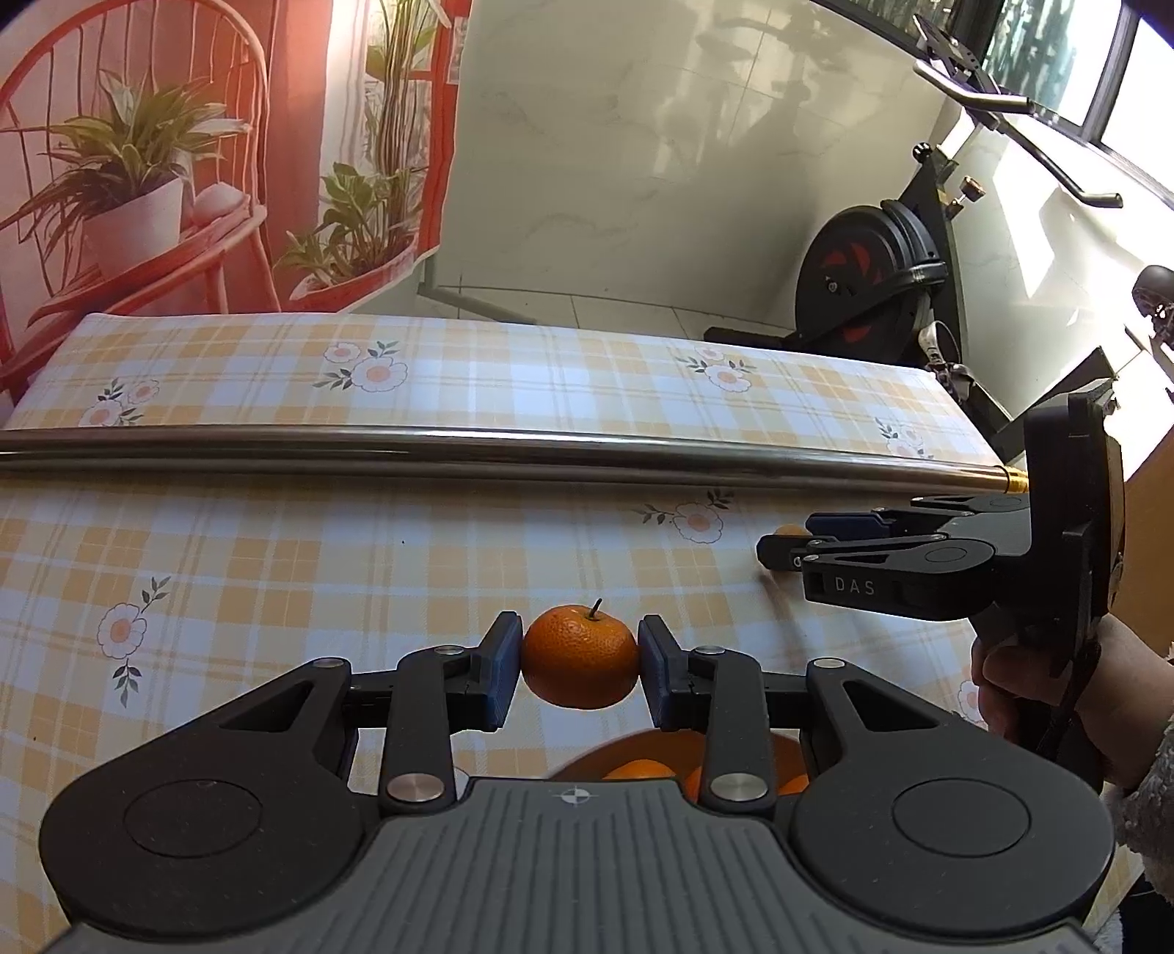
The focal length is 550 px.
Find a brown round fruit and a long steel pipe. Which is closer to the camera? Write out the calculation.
Brown round fruit: at (580, 657), depth ~ 13.4 cm
Long steel pipe: at (221, 448), depth ~ 25.5 cm
Depths: 13.4 < 25.5
Closer: brown round fruit
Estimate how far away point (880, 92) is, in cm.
99.9
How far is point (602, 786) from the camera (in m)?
0.061
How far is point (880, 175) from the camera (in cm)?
119.8
